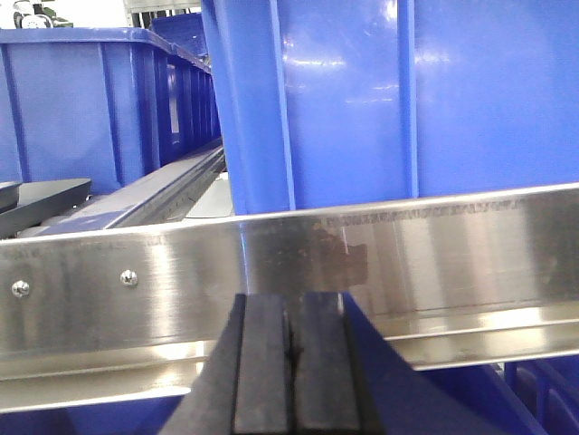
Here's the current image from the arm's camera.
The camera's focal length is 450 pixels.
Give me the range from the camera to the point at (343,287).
Roughly 9 inches.
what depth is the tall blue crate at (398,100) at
Roughly 9 inches.
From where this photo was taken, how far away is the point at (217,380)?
Roughly 3 inches.
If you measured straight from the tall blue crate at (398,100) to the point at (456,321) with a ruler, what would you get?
Roughly 5 inches.
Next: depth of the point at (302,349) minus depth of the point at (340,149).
Roughly -6 inches.
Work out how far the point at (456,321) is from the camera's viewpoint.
Roughly 10 inches.
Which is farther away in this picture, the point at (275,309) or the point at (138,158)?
The point at (138,158).
